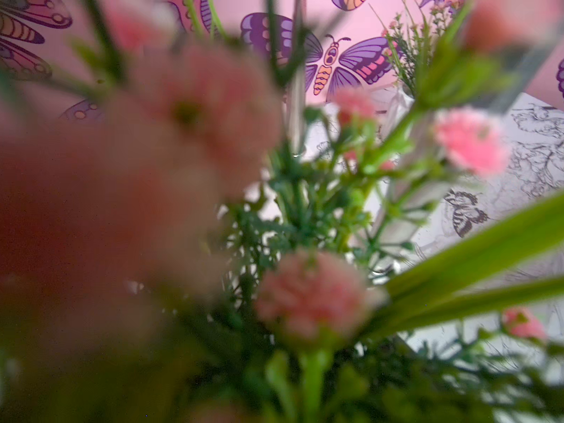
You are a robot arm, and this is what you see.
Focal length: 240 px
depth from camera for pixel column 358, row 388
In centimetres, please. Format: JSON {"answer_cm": 6}
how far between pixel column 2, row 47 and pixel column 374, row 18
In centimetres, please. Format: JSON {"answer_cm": 57}
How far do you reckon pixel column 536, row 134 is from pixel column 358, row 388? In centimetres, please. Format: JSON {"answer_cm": 59}
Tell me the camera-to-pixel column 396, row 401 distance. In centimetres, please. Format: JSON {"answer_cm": 6}
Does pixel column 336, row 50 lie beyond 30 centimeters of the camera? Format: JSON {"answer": true}
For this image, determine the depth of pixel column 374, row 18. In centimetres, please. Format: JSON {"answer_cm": 45}
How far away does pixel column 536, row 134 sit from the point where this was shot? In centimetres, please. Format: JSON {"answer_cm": 43}
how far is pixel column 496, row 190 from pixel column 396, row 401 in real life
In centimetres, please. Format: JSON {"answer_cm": 41}
